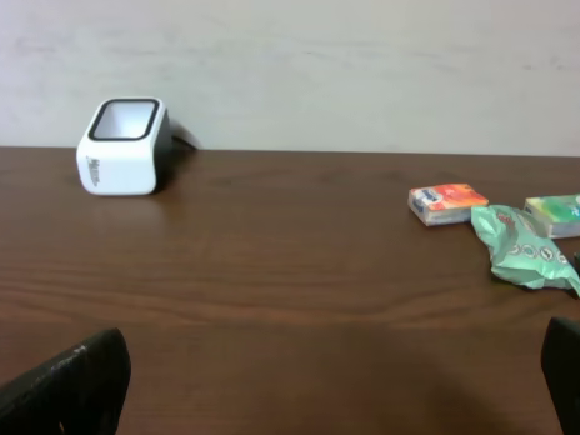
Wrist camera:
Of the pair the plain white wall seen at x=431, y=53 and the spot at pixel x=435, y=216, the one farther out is the plain white wall seen at x=431, y=53.
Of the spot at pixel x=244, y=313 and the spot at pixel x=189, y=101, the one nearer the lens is the spot at pixel x=244, y=313.
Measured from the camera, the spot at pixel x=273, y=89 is 22.4 inches away.
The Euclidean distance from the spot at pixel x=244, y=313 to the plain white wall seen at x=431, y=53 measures 16.4 inches.
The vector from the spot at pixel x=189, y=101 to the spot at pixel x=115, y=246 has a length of 10.2 inches.
